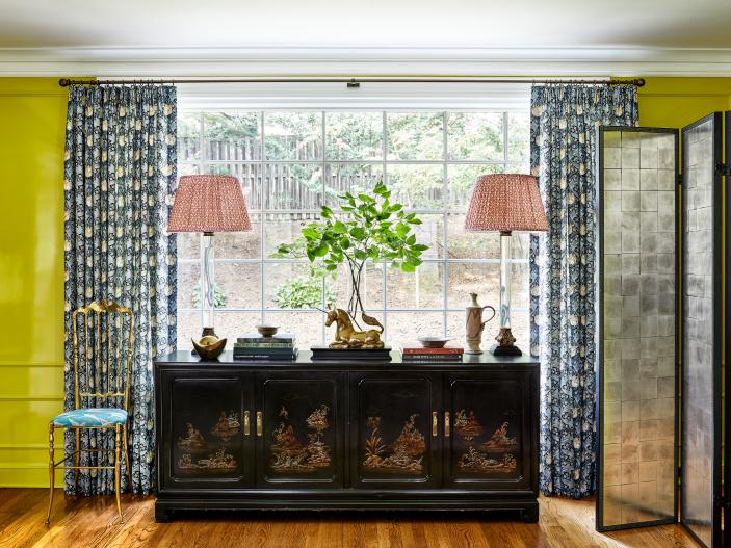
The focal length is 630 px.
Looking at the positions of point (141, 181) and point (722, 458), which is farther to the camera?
point (141, 181)

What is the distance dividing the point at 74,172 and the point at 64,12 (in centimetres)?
95

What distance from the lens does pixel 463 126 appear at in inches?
163

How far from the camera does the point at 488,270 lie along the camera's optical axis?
416cm

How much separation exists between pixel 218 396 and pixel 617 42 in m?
3.11

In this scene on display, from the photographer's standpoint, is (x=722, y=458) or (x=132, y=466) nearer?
(x=722, y=458)

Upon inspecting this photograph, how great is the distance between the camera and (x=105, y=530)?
11.0ft

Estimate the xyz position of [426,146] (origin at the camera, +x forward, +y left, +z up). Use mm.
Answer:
(4150, -402, 840)

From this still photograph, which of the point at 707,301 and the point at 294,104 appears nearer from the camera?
the point at 707,301

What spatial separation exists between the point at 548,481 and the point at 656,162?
6.49 feet

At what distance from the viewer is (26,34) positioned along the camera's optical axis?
3623 millimetres

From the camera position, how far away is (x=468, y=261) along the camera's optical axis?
414 cm

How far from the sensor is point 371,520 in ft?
11.5

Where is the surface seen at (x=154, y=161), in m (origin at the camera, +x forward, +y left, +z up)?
(3.85, 1.30, 0.69)

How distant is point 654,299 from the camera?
338 cm

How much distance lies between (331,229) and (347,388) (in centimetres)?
92

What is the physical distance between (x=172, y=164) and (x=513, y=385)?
2.42m

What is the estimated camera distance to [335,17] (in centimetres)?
339

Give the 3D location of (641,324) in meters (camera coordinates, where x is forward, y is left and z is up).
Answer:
(3.37, -1.46, -0.27)

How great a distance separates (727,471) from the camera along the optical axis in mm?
3102

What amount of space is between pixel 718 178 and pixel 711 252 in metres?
0.36
